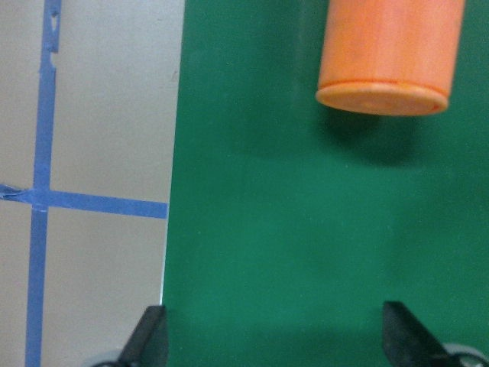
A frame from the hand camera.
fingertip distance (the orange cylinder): 5 inches
